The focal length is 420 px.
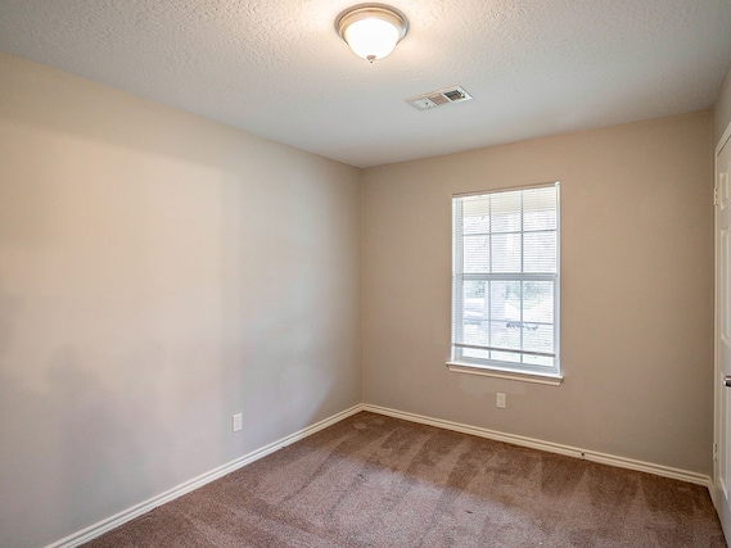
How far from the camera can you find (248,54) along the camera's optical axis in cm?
199

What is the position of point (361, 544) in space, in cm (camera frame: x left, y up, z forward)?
(2, -138, 212)

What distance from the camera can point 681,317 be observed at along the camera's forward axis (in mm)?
2638

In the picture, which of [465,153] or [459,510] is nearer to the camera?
[459,510]

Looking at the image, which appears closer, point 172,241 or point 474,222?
point 172,241

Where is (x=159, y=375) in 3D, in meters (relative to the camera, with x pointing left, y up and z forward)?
(1.23, -0.61, 2.55)

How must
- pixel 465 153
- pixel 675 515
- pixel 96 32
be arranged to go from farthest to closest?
pixel 465 153 → pixel 675 515 → pixel 96 32

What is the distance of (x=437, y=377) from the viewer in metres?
3.69

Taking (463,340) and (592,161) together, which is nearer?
(592,161)

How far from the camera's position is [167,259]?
102 inches

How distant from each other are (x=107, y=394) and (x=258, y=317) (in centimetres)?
109

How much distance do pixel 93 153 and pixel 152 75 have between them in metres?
0.53

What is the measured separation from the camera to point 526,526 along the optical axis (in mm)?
2232

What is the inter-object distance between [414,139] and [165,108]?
5.65ft

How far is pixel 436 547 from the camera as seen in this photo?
6.85 ft

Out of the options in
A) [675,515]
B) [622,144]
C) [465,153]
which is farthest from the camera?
[465,153]

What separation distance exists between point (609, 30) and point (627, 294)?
5.87ft

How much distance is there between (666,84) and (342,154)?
2.34 m

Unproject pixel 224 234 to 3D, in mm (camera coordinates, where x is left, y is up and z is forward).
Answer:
(975, 276, 2924)

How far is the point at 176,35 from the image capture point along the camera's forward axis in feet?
6.04

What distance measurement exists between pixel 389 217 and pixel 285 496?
247 centimetres

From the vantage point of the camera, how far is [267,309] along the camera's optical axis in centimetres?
323

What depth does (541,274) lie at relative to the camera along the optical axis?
10.5 feet
